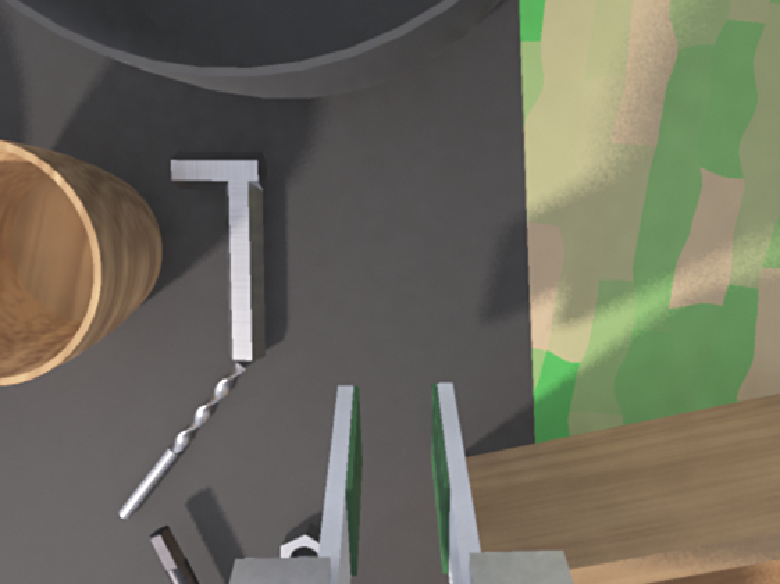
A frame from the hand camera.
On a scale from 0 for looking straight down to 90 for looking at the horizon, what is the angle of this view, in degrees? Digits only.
10
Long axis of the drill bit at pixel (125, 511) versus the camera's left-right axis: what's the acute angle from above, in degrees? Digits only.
52
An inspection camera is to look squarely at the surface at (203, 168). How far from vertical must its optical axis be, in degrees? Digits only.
0
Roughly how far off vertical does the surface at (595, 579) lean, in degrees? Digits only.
90
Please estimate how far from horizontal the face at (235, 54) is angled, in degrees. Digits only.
0
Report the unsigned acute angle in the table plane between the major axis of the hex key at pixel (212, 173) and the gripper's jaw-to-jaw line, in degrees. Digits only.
88
